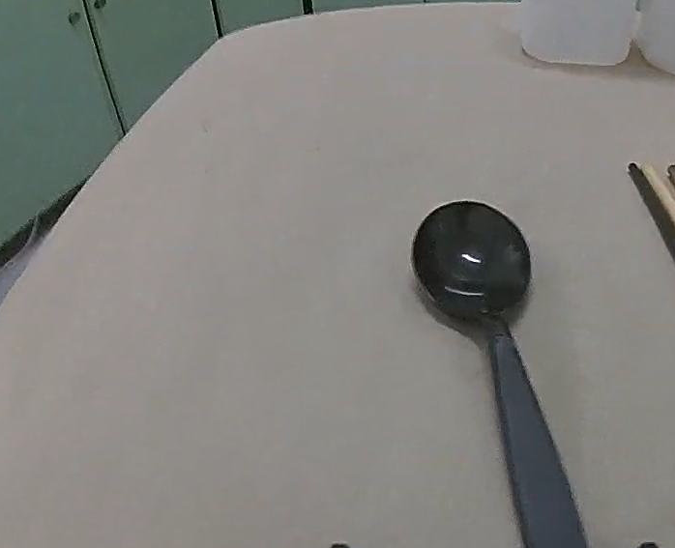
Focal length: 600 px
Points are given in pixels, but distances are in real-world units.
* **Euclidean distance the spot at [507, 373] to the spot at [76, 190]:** 60.8 inches.
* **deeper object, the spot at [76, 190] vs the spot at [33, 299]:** The spot at [76, 190].
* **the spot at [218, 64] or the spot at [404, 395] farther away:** The spot at [218, 64].
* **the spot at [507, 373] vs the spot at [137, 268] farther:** The spot at [137, 268].
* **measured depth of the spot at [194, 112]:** 13.8 inches.
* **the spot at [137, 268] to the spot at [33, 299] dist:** 2.1 inches.
